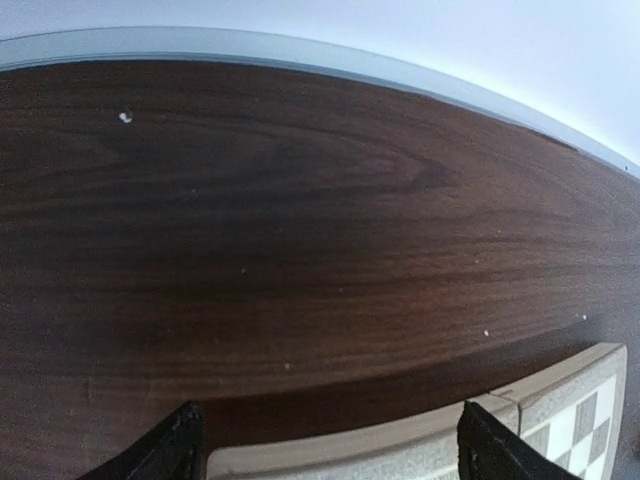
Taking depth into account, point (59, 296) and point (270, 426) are 10 centimeters apart.
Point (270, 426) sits 12 centimeters from the camera.
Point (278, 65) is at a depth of 15 centimeters.
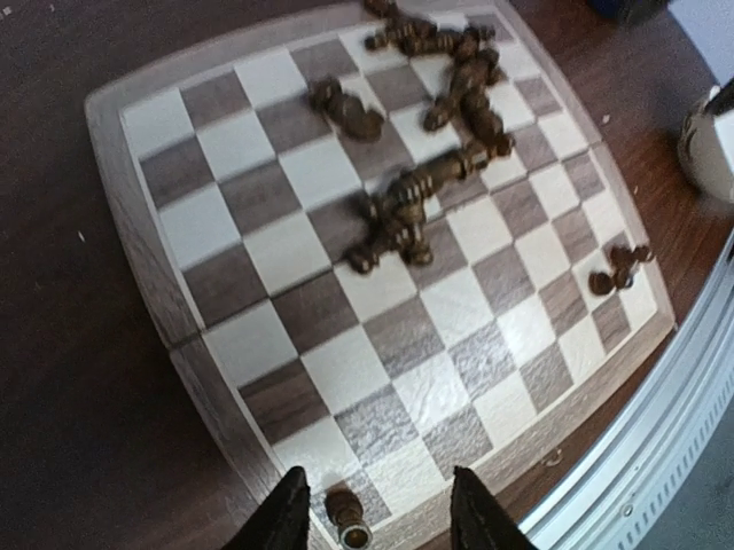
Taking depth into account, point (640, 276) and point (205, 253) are 26 centimeters apart.
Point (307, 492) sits 9 centimeters from the camera.
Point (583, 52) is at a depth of 27 centimeters.
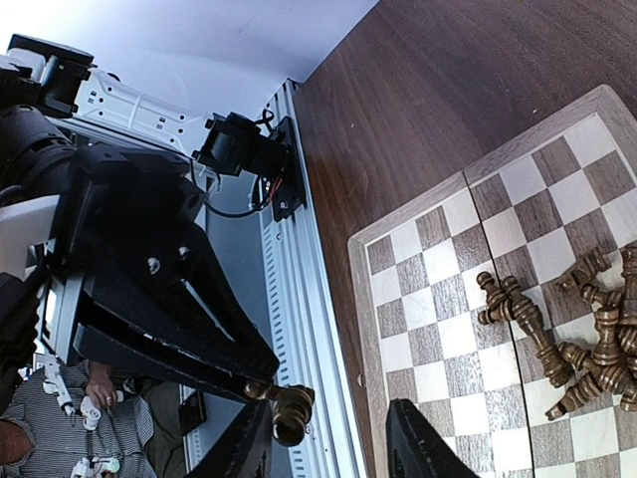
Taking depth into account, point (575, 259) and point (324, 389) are 29 centimeters apart.
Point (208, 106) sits 68 centimeters from the camera.
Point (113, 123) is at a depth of 37 centimeters.
